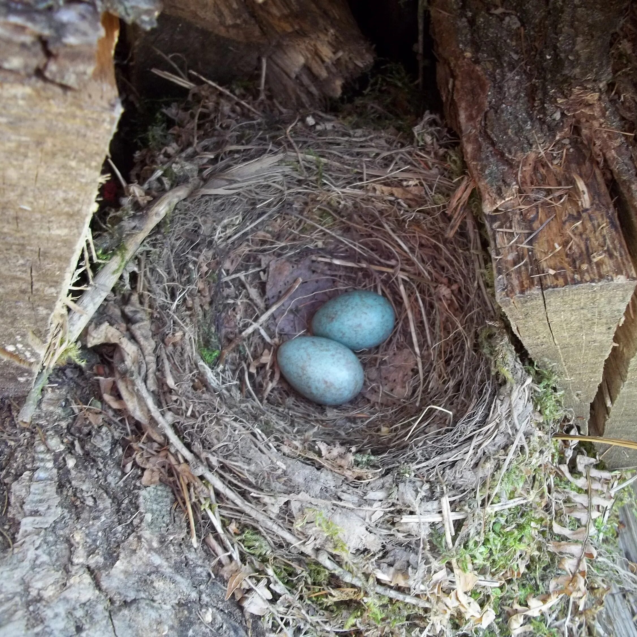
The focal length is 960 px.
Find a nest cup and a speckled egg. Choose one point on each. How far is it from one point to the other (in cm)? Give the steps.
Nest cup: at (321, 258), depth ≈ 34.8 cm
Speckled egg: at (321, 369), depth ≈ 32.2 cm
Gap across the image ≈ 3.9 cm
Depth gap = 34.8 - 32.2 = 2.6 cm
Total distance = sqrt(gap across the image^2 + depth gap^2) = sqrt(3.9^2 + 2.6^2) = 4.7 cm
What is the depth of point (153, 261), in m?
0.292
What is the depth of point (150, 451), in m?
0.270
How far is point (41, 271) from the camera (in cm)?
22.1
